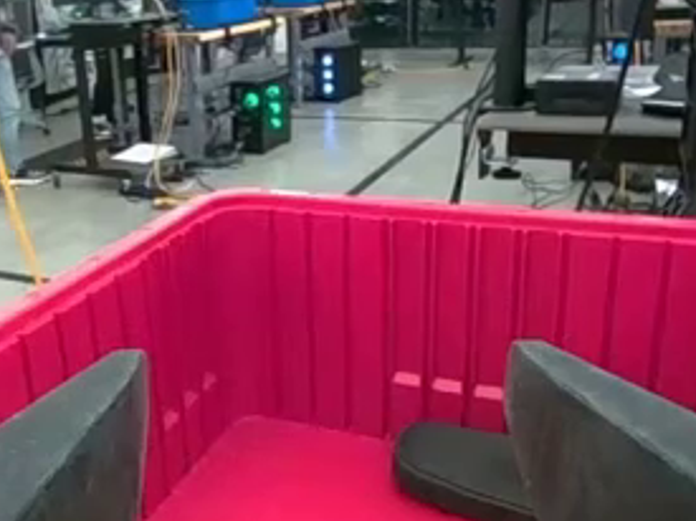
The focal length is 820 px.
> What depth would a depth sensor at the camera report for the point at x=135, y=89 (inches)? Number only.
184.8
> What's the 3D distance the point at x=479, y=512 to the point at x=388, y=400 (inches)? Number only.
4.7
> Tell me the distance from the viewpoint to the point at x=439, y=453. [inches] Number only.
23.1
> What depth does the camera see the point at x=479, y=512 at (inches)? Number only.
21.8
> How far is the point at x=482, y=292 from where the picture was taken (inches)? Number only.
23.6
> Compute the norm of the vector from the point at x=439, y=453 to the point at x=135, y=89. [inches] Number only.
175.8
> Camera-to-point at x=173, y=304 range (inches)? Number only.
22.4
